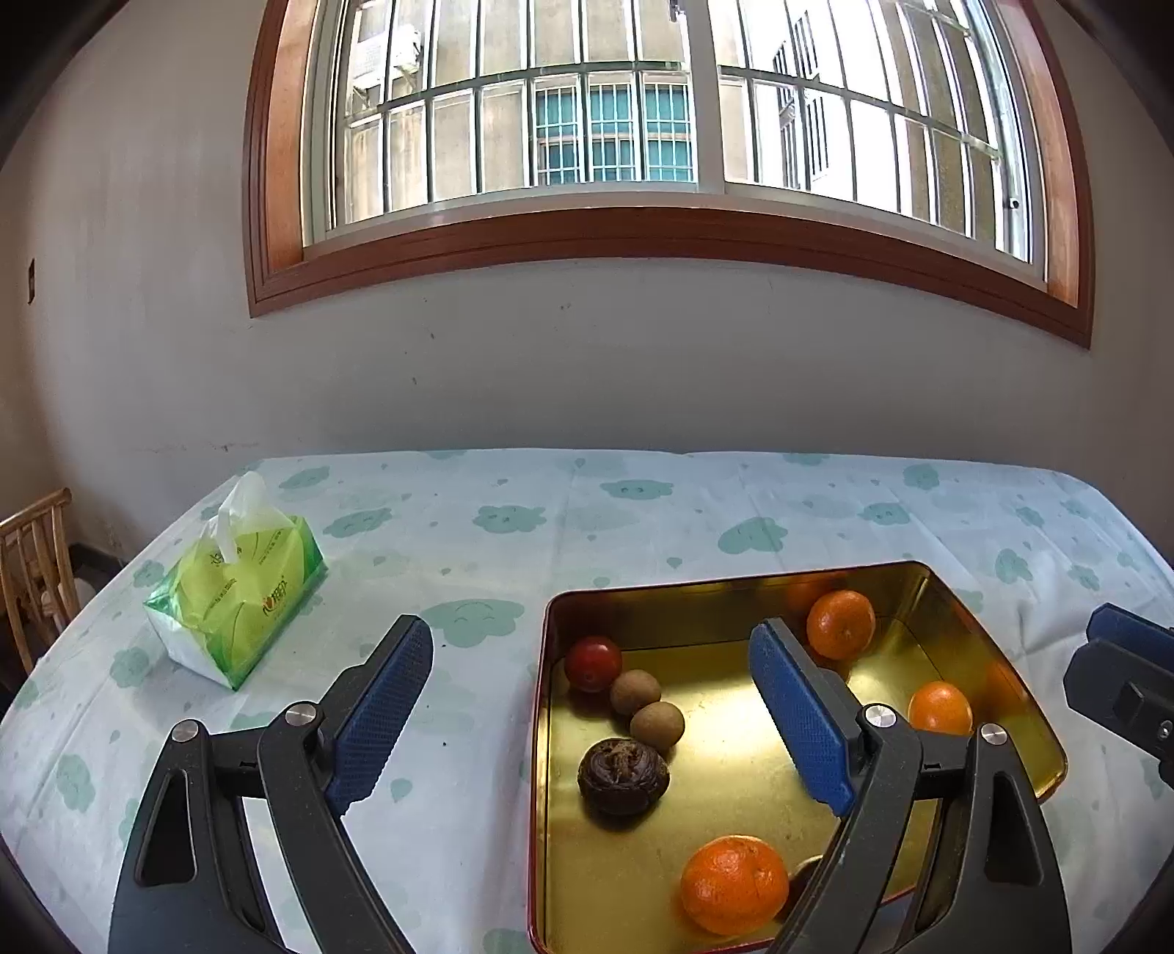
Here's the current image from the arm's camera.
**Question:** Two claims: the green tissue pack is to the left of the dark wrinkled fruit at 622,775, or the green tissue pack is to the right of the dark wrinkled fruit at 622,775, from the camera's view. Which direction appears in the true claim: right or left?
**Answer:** left

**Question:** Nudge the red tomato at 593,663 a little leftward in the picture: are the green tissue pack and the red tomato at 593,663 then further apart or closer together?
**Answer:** closer together

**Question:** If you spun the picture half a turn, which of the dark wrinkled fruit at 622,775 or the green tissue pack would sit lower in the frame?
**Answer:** the green tissue pack

